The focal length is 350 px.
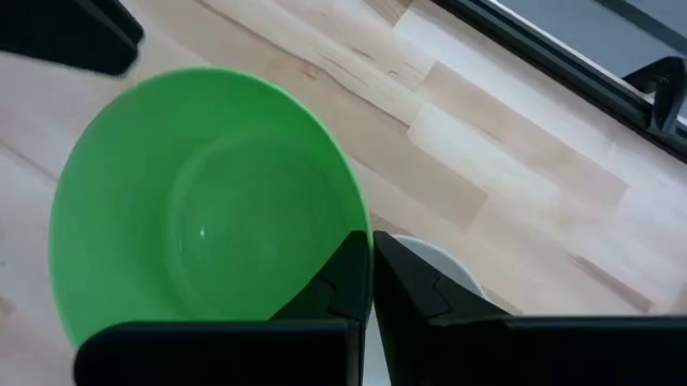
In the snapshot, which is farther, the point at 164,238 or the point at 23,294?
the point at 23,294

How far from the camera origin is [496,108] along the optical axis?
341 millimetres

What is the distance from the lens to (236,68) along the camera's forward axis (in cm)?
33.1

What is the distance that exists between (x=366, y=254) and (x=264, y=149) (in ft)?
0.252

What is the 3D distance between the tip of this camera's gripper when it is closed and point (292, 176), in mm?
53

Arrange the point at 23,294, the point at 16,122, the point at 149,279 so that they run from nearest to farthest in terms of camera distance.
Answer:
the point at 149,279 → the point at 23,294 → the point at 16,122

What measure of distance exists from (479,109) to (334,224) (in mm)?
259

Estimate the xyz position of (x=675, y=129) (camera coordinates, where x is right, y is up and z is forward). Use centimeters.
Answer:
(31.5, 5.9, 32.6)

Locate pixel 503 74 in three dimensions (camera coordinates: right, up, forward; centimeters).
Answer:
(16.2, 11.7, 34.7)

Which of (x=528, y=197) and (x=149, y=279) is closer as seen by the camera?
(x=149, y=279)

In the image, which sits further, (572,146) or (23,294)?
(572,146)

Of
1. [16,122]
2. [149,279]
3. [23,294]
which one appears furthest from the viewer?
[16,122]

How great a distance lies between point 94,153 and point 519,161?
333mm

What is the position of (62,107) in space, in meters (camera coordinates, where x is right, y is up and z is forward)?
(-0.255, 0.077, 0.315)

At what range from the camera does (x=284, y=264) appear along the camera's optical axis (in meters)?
0.149

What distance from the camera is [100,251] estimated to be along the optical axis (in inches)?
5.29

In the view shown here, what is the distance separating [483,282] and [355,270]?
276 mm

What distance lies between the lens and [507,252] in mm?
319

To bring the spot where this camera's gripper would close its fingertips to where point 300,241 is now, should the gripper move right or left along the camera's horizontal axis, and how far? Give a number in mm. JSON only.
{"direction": "left", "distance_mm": 28}

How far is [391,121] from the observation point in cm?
33.2

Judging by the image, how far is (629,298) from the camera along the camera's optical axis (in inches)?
12.56

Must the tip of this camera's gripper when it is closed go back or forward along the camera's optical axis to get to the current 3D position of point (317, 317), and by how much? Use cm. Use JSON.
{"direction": "back", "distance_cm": 5.1}

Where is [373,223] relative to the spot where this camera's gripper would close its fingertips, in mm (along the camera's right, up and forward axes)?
(18, -10, 207)

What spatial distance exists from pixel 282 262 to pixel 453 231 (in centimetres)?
21.3

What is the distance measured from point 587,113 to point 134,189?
15.63 inches

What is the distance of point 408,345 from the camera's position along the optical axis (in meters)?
0.068

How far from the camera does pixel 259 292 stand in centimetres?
15.0
